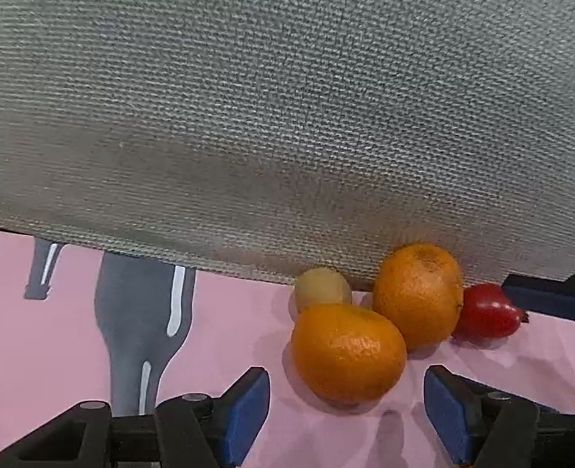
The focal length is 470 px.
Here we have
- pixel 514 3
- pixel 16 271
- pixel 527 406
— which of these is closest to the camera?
pixel 527 406

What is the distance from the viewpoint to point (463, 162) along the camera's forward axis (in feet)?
0.63

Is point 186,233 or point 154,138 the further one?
point 186,233

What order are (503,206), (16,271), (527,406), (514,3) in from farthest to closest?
(503,206)
(16,271)
(514,3)
(527,406)

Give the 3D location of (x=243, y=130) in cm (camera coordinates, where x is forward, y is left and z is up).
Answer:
(18.4, 1.8, 4.1)

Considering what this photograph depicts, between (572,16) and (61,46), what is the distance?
20.4 cm

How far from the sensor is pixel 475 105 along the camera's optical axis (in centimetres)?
17.6

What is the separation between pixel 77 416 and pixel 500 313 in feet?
0.60

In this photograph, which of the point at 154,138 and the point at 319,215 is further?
the point at 319,215

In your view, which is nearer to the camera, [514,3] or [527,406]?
[527,406]

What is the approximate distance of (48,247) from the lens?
0.626 ft

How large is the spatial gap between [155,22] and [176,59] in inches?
0.66

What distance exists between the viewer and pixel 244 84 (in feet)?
0.56

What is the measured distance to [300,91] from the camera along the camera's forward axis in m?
0.17

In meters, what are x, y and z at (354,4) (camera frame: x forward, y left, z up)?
(0.153, -0.022, 0.083)

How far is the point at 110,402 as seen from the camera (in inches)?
6.12

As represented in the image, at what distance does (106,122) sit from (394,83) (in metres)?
0.12

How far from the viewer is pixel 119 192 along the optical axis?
0.662ft

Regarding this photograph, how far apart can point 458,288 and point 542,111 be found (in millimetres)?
87

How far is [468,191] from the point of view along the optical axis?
7.96 inches

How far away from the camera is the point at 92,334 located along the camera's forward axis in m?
0.17

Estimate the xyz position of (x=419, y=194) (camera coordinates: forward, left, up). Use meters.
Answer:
(0.204, -0.059, 0.018)

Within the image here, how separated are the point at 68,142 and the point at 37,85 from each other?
0.096 ft
